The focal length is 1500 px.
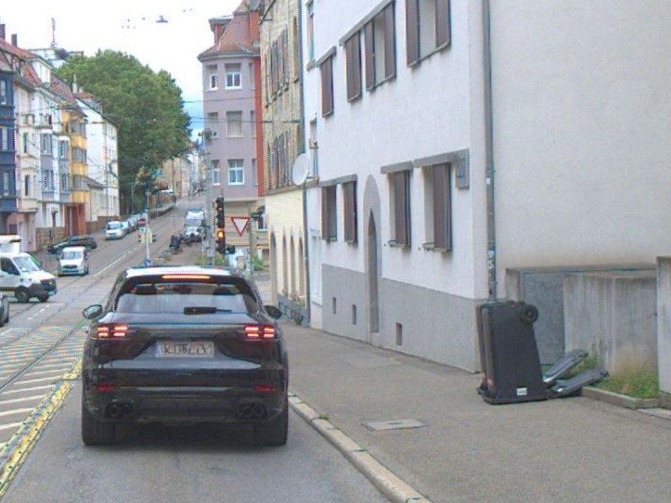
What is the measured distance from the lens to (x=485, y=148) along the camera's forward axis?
68.6 ft

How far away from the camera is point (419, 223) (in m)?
25.1

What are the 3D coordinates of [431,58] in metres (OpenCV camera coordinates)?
(1.46, -2.84, 23.47)

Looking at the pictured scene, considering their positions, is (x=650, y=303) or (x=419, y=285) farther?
(x=419, y=285)

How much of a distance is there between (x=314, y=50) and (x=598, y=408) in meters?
27.0

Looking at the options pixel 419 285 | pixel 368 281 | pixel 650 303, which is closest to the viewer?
pixel 650 303

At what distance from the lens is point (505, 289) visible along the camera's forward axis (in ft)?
68.8

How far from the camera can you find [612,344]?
17.3m

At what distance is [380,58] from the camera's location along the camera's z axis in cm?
2889

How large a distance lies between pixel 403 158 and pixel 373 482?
14.9 m

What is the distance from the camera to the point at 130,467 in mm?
12846

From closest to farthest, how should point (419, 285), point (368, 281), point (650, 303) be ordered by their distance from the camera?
point (650, 303) < point (419, 285) < point (368, 281)

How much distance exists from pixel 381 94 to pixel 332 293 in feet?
30.3

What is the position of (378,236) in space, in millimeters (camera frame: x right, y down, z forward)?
(848, -299, 30418)

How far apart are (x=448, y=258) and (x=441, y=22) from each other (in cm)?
337

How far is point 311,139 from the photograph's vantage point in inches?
1630

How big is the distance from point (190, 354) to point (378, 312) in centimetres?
1726

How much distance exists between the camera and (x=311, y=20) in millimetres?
41287

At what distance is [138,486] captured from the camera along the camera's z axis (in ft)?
37.4

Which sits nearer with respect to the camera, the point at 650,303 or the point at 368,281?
the point at 650,303

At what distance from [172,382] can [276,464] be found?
3.74 feet

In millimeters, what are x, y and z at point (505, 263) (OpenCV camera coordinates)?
(2321, 150, 20995)
